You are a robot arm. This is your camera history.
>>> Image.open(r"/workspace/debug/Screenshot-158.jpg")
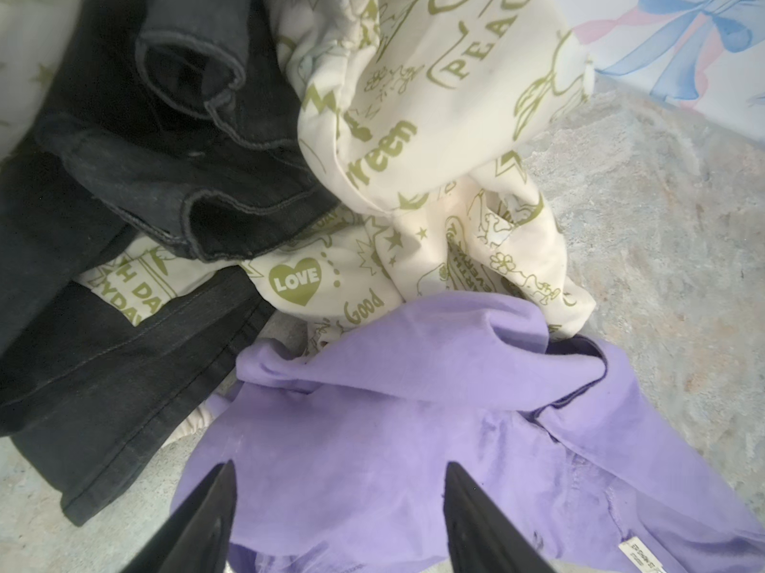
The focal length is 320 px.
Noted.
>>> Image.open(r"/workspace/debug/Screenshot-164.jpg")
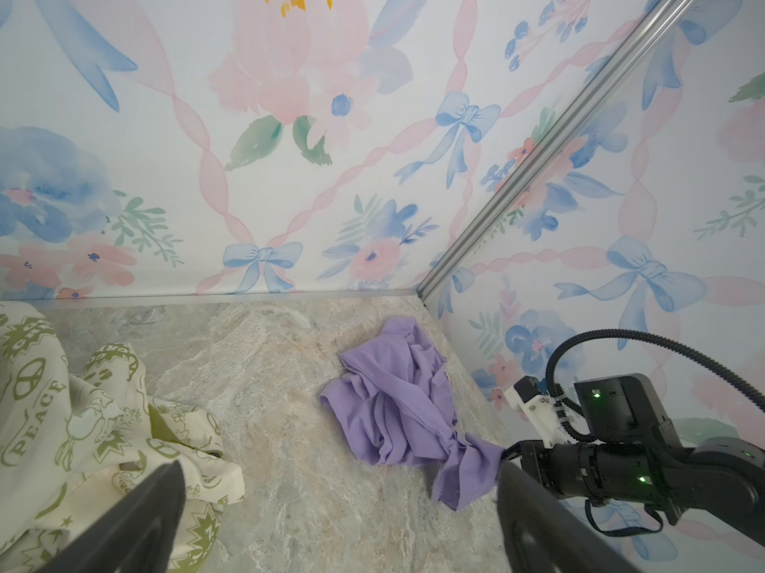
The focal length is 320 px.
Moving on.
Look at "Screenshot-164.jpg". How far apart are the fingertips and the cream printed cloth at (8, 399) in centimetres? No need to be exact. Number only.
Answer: 29
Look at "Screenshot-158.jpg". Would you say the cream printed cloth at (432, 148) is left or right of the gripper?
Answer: right
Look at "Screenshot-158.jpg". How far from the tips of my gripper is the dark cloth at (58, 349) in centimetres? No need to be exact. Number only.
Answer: 17
